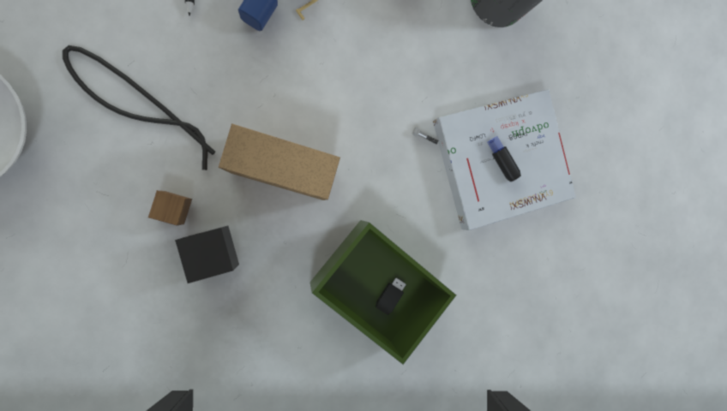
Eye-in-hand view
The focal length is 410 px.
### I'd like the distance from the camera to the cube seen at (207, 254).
I'd say 41.0 centimeters.

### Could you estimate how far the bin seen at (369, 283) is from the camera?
Its depth is about 47.9 centimeters.

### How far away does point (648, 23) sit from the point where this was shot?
Its depth is about 54.1 centimeters.

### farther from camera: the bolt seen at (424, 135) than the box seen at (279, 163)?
yes

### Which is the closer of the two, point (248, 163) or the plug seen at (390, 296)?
point (248, 163)

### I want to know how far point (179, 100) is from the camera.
Estimated at 44.8 centimeters.

